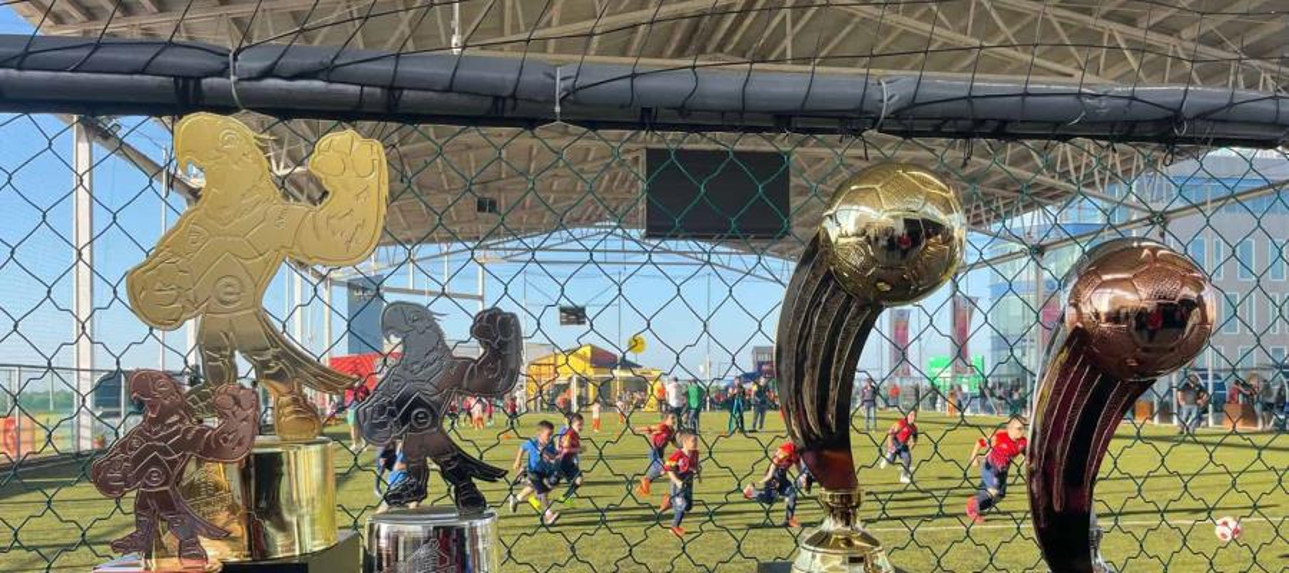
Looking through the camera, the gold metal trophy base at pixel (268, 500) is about 73.8 centimetres away.
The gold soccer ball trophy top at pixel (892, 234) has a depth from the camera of 70.8 centimetres.
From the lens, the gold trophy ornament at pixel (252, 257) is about 75.2 centimetres away.
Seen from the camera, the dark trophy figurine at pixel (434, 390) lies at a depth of 75.2 centimetres.
